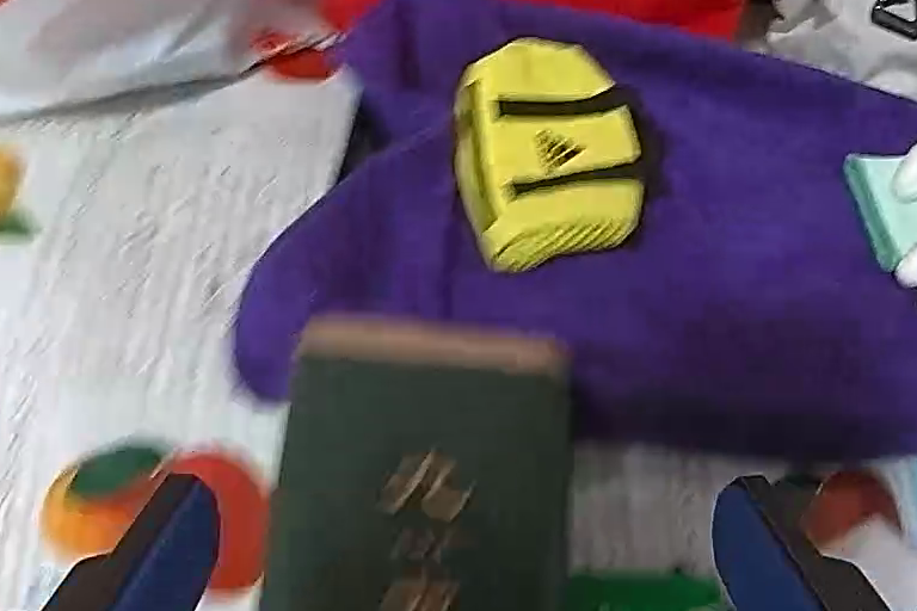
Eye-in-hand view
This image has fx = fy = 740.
(1) Using the wrist camera's axes, express the position of the dark green box @ (413, 534) relative to the yellow pouch @ (553, 158) as left/right, up/down and forward/back distances.
A) 50 mm left, then 116 mm down, then 133 mm back
B) 50 mm left, then 116 mm up, then 133 mm back
C) 50 mm right, then 116 mm down, then 133 mm back
D) 50 mm right, then 116 mm up, then 133 mm back
Solution: A
(2) Does the yellow pouch @ (553, 158) have a width above 140 mm?
A) Yes
B) No
Solution: B
